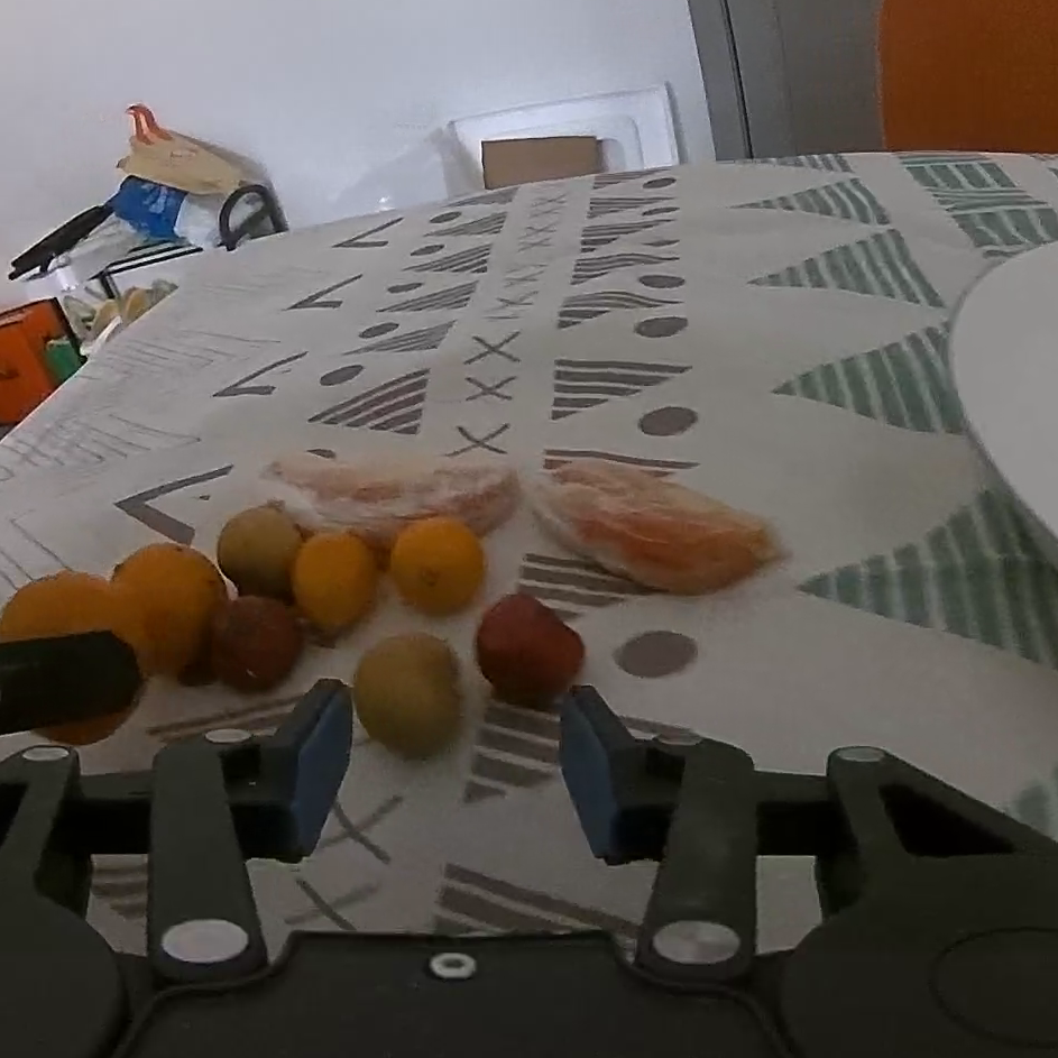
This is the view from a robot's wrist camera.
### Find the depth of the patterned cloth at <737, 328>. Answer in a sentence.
The patterned cloth at <737, 328> lies at roughly 28.6 centimeters from the camera.

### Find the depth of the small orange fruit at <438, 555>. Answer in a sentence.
The small orange fruit at <438, 555> lies at roughly 21.4 centimeters from the camera.

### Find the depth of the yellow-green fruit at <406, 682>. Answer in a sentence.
The yellow-green fruit at <406, 682> lies at roughly 18.2 centimeters from the camera.

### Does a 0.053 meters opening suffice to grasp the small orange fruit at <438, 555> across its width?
Yes.

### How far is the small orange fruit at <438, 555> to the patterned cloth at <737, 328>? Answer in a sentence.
The direct distance between the small orange fruit at <438, 555> and the patterned cloth at <737, 328> works out to 14.9 centimeters.

